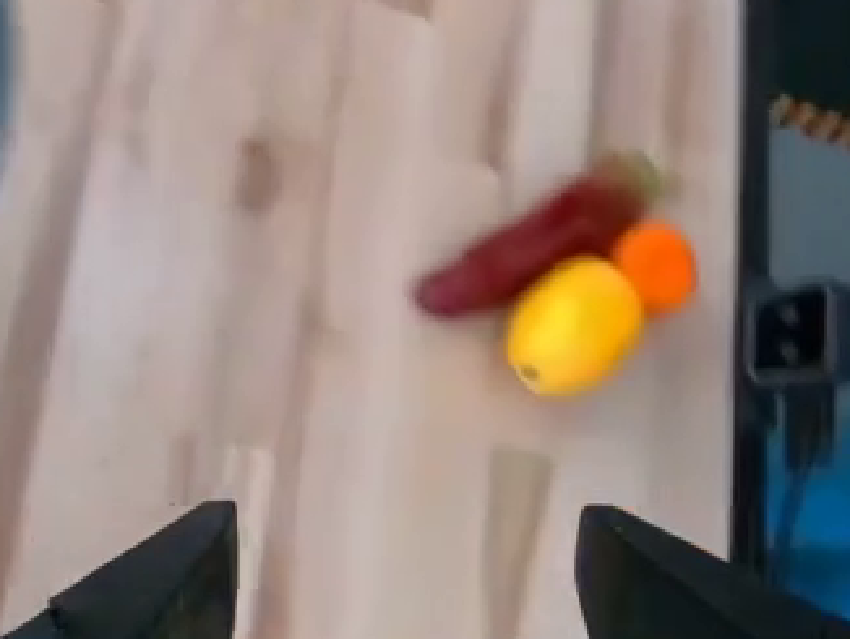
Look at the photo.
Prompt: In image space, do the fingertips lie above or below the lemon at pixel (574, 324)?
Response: below

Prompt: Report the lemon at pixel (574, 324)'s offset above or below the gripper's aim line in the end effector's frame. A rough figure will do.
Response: down 3 centimetres

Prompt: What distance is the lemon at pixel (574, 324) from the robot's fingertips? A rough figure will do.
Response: 25 centimetres

